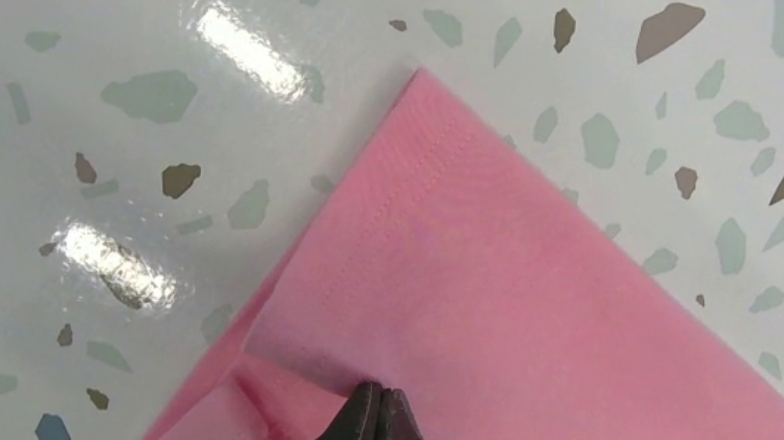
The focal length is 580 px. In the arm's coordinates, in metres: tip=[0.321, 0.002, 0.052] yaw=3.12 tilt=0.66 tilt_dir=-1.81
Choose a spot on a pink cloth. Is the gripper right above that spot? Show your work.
Pink cloth: at (451, 281)
Going straight down, the gripper lands at: (364, 354)
Gap right in the image ≈ 0.028 m
Gap up in the image ≈ 0.024 m
Image right, in the arm's axes = (cos(yaw), sin(yaw)) = (cos(3.12), sin(3.12)) = (-1.000, 0.022)
Image up, in the arm's axes = (-sin(yaw), cos(yaw)) = (-0.022, -1.000)
Move = gap right × image right + gap up × image up = 0.028 × (-1.000, 0.022) + 0.024 × (-0.022, -1.000) = (-0.029, -0.023) m
New position = tip + move = (0.321, 0.002) + (-0.029, -0.023) = (0.292, -0.021) m
Distance to move = √((-0.029)² + (-0.023)²) = 0.037 m
Lined up (within 0.02 m)? 0.037 ≥ 0.02, so no
